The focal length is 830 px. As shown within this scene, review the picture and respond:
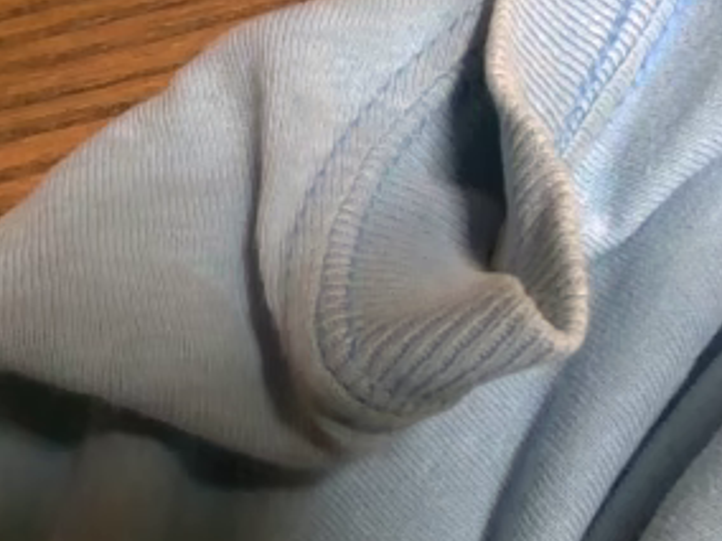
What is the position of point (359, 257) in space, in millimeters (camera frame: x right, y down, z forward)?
(-1, -1, 100)

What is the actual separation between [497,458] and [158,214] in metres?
0.050

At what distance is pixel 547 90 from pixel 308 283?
0.124 feet

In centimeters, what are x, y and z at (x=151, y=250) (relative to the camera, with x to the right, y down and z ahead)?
(-2.5, -0.2, 9.7)

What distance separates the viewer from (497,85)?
10.4cm

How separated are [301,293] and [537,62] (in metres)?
0.041

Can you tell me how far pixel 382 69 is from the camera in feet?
0.351

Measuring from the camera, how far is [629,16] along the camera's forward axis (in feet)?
0.364

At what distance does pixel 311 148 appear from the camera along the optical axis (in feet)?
0.337

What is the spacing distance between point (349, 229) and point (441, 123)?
0.018m

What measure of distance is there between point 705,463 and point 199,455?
5.7 cm

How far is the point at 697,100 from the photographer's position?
0.111m

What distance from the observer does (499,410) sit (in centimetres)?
10.0

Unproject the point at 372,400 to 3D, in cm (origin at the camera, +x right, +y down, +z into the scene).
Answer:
(0.1, 1.5, 9.4)

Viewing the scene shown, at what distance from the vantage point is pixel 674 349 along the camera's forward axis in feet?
0.343

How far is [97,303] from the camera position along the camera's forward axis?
93mm

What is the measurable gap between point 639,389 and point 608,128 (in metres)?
0.032

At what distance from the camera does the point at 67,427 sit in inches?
3.69
